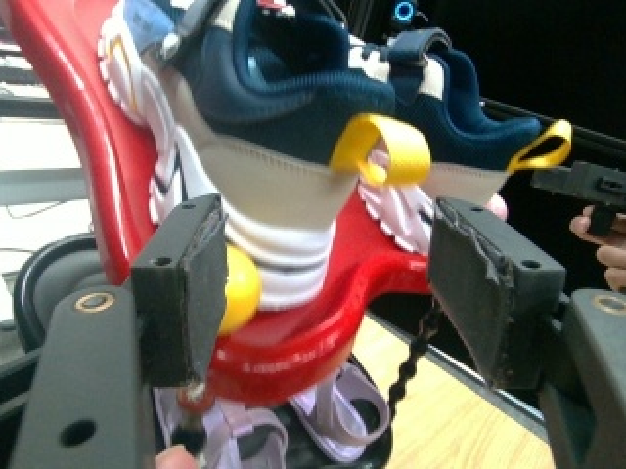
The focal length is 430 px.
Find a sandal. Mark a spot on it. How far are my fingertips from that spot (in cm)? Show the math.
Where the fingertips would meet: at (319, 216), depth: about 10.8 cm
Sandal: at (331, 419), depth: about 35.3 cm
Ahead = object depth - fingertip depth = 35.3 - 10.8 = 24.5 cm
Right of the fingertips: about 2.1 cm
Down from the fingertips: about 15.9 cm
Distance = sqrt(ahead^2 + right^2 + down^2) = sqrt(24.5^2 + 2.1^2 + 15.9^2) = 29.3 cm
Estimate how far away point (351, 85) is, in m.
0.137
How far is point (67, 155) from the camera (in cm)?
175.2
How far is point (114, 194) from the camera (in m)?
0.179
